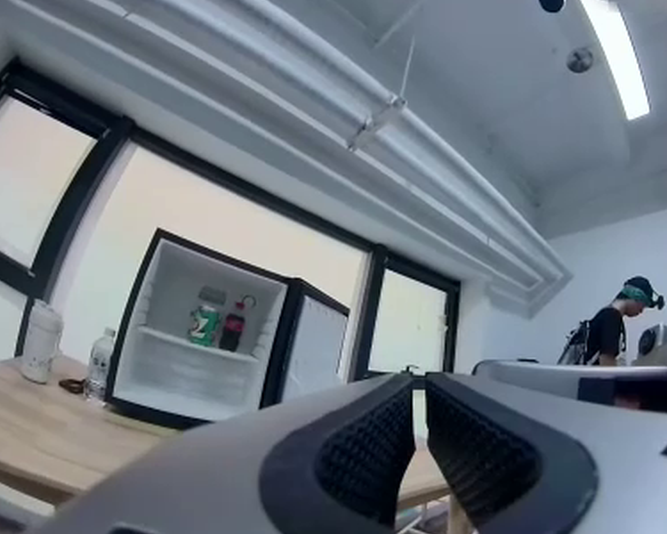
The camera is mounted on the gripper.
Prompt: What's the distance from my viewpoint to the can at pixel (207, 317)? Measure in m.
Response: That's 0.775 m.

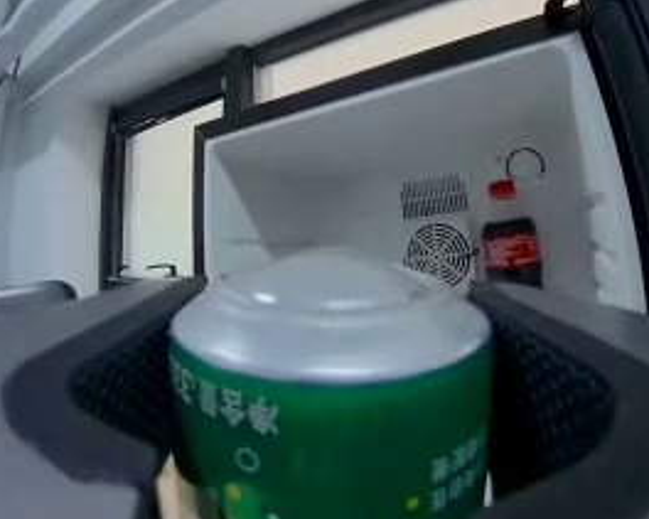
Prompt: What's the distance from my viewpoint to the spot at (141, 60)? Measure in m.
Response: That's 1.199 m.

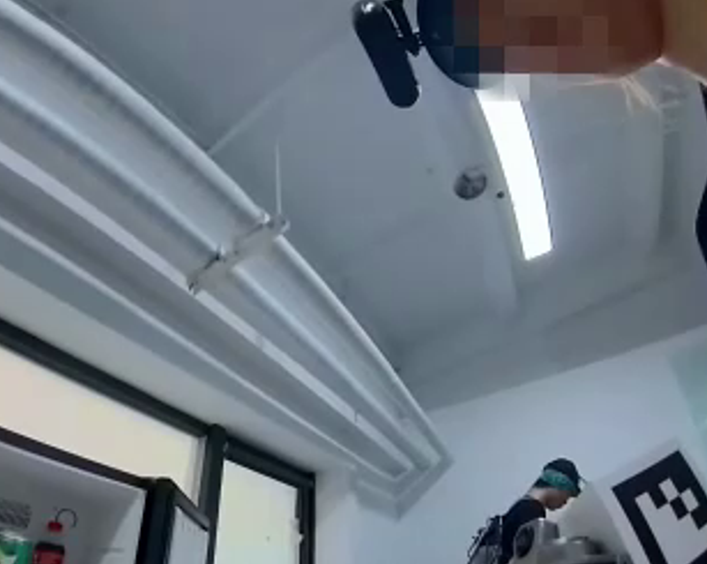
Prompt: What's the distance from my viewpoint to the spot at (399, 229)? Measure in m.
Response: That's 2.653 m.

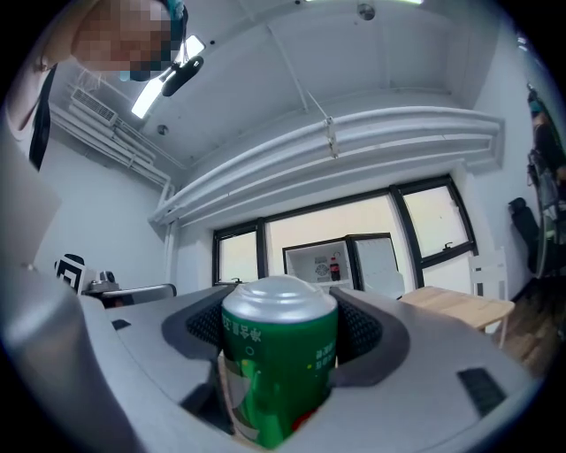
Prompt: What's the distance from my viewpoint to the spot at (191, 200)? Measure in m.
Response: That's 1.559 m.

